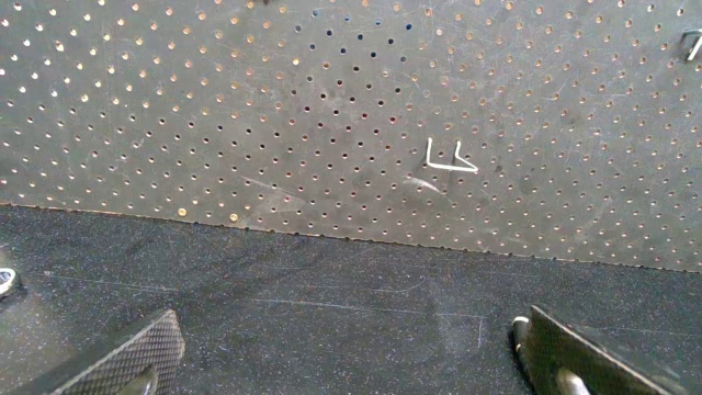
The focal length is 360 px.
**With 10cm more along my pointing direction, would I still be short of the pegboard at pixel (351, 110)? Reply YES or NO.**
YES.

**Would the hook at pixel (448, 167) remain out ahead of the end effector after it moves 60cm forward? Reply YES or NO.**
NO.

**You're trying to reach the hook at pixel (448, 167). Move left or right? Reply in plain English.**
Easy: right.

